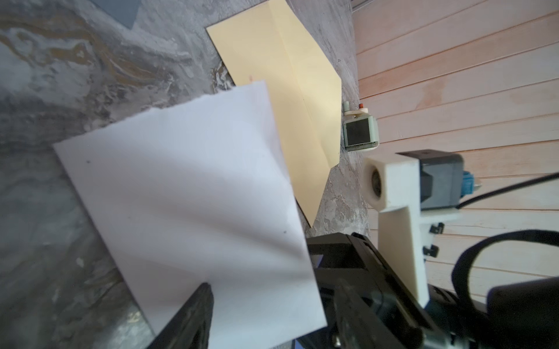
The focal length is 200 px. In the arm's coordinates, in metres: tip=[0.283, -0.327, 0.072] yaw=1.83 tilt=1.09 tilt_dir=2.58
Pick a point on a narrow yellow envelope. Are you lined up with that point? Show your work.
Narrow yellow envelope: at (265, 44)
Going straight down, the gripper lands at: (206, 271)
Offset right in the picture ~ 0.047 m
Offset up in the picture ~ 0.187 m
Picture right, in the arm's axes = (cos(yaw), sin(yaw)) = (cos(1.83), sin(1.83)) = (-0.256, 0.967)
Picture up, in the arm's axes = (-sin(yaw), cos(yaw)) = (-0.967, -0.256)
Move = offset right * picture right + offset up * picture up = 0.047 * (-0.256, 0.967) + 0.187 * (-0.967, -0.256) = (-0.193, -0.002) m
Target = tip + move = (0.283, -0.327) + (-0.193, -0.002) = (0.090, -0.329) m
Distance to move = sqrt((-0.193)**2 + (-0.002)**2) = 0.193 m
Lined up (within 0.02 m)? 0.193 >= 0.02, so no
